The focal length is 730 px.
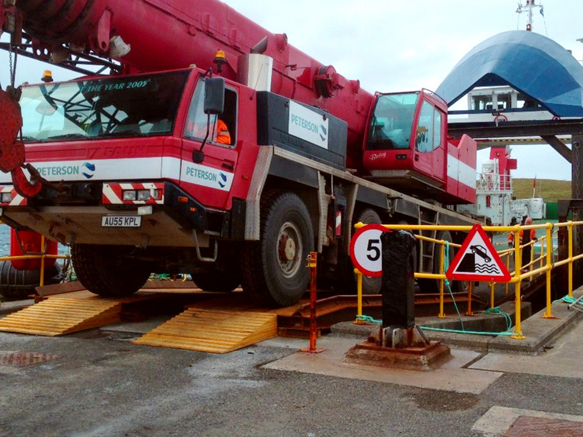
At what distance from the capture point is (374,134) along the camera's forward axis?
11.7 meters

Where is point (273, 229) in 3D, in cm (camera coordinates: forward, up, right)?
(823, -13, -20)

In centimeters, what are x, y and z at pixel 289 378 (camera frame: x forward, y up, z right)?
(608, -131, -2)

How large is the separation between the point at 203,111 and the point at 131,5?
1258 millimetres

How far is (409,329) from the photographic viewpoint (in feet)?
22.1

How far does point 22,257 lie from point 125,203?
4.09 m

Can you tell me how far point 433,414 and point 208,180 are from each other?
3.41 metres

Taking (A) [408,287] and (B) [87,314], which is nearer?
(A) [408,287]

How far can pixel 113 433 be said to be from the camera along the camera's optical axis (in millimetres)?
4620

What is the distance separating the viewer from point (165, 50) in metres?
7.74

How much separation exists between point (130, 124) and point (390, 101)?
18.2ft

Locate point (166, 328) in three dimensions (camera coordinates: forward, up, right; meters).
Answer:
(7.88, -1.18, -1.34)

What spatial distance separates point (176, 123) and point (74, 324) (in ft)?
9.02

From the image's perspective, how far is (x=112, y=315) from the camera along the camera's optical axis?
8.84 m

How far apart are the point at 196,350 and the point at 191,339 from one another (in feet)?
1.14

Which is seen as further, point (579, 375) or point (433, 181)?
point (433, 181)

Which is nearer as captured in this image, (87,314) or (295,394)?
(295,394)

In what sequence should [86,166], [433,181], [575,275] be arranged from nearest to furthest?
[86,166] → [433,181] → [575,275]

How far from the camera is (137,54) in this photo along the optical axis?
24.9 feet

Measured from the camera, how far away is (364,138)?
38.4ft

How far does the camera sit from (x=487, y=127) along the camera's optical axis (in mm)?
19611

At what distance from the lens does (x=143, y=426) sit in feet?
15.6

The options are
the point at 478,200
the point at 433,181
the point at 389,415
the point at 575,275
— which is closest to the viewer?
the point at 389,415
